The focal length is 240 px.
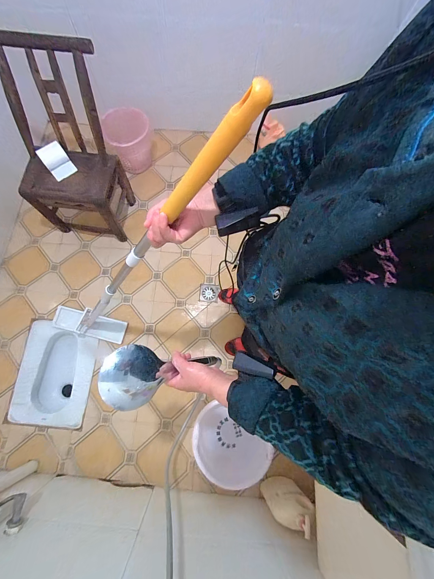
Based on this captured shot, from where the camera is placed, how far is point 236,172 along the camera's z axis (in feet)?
1.233

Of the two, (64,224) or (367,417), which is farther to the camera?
(64,224)

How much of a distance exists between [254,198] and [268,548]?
1.017m

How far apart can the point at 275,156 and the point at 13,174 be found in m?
1.491

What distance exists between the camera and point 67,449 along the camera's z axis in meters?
1.045

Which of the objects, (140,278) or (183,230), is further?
(140,278)

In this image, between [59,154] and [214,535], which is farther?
[59,154]

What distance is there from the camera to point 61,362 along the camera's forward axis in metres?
1.264

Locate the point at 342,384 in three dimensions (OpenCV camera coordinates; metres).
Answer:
(0.114, 0.088, 0.228)

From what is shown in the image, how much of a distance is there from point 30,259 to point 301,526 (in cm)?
179.0

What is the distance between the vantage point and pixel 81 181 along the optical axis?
1072 millimetres

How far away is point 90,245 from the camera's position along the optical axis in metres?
1.334

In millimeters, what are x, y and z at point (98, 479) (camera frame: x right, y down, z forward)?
(-528, 833, 1016)

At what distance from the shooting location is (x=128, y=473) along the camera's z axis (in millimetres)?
1027

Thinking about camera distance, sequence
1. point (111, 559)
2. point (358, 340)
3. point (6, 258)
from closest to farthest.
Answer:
point (358, 340) < point (111, 559) < point (6, 258)

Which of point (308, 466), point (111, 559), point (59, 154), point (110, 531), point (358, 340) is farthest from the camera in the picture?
point (59, 154)

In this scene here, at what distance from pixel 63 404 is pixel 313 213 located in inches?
55.62

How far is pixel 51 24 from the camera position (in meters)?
1.037

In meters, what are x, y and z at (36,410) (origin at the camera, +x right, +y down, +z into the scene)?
(-0.887, 0.587, 1.101)

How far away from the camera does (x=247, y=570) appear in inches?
26.57

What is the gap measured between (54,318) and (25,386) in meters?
0.361

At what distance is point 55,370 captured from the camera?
4.100ft

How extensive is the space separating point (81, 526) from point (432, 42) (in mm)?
1262
